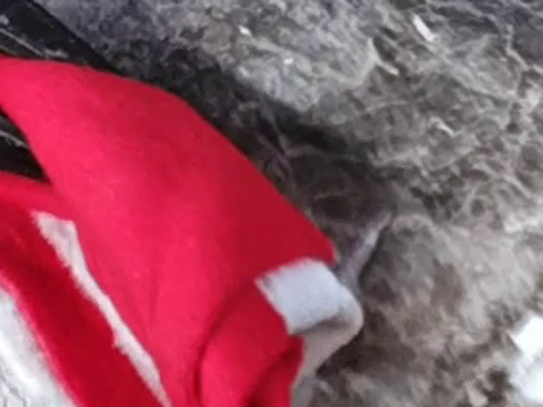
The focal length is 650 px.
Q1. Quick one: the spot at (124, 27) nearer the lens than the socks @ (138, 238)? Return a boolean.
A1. False

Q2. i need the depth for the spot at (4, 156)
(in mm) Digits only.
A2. 99

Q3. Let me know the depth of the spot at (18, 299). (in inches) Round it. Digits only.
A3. 5

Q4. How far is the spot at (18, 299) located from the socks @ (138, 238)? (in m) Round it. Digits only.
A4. 0.04

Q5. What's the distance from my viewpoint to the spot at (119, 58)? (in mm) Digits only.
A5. 134

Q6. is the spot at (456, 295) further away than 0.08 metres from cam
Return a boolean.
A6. True

